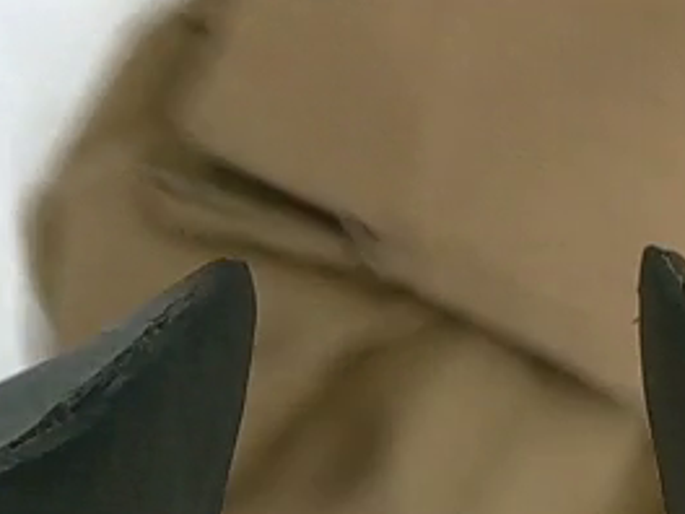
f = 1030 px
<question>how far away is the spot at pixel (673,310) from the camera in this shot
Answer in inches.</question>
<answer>4.8</answer>
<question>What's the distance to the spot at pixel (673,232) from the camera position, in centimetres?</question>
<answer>23.2</answer>
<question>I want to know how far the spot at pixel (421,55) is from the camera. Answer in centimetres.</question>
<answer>23.0</answer>
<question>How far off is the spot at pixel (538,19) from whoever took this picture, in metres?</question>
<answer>0.235</answer>
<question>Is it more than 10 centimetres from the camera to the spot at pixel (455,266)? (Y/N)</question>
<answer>Y.</answer>
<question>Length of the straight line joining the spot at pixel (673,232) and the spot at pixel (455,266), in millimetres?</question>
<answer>52</answer>
